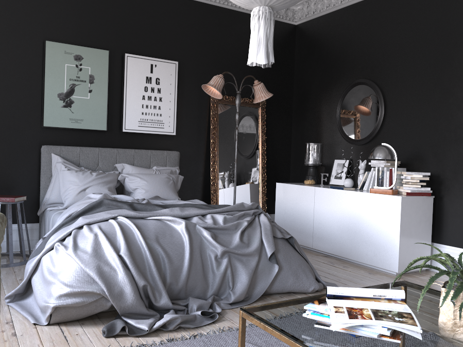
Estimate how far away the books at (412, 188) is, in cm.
533.1
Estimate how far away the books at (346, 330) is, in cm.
183.0
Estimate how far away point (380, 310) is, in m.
1.726
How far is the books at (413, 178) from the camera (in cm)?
532.9
